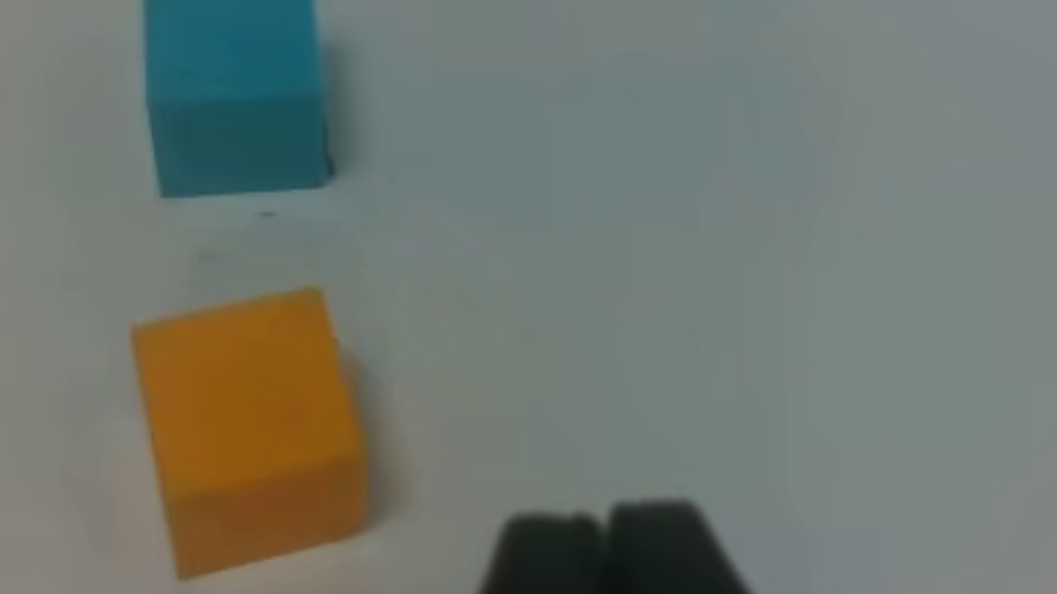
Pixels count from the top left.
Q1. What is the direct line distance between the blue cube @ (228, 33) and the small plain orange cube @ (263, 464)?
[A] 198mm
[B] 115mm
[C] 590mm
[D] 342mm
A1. [B]

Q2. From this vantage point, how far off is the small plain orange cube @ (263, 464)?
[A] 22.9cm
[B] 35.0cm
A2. [B]

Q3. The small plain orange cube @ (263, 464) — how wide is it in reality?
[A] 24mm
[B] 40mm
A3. [B]

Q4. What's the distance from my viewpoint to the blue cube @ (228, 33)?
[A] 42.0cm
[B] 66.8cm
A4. [A]

